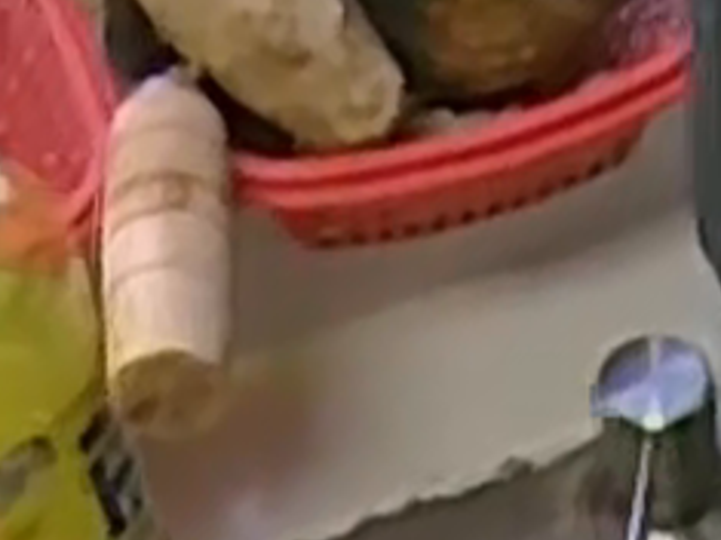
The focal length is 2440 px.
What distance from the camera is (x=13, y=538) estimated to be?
0.54m

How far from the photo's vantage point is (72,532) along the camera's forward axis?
0.56m

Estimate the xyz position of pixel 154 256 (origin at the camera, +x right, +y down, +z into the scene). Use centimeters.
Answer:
(-4.4, -0.3, 53.8)

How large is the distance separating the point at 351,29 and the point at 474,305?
0.471 feet

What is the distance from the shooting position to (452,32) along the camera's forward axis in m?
0.62

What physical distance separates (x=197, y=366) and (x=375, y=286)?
20.2 cm

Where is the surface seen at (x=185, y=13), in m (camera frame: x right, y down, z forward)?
(-0.043, -0.063, 0.606)

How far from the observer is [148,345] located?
0.51 meters

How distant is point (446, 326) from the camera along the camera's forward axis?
0.72 m

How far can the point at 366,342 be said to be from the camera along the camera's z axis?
2.352ft

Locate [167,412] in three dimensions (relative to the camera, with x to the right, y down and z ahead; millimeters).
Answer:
(-40, 30, 517)

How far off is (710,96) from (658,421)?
0.09m

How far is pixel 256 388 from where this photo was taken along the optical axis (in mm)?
704

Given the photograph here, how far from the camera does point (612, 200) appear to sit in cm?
71.5

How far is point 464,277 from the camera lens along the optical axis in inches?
28.28
